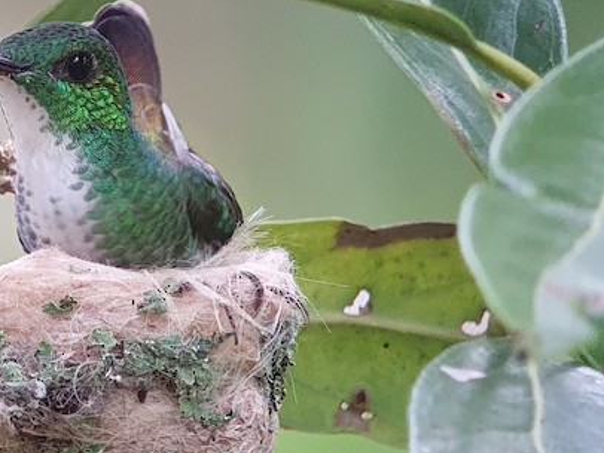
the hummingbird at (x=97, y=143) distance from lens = 238 millimeters
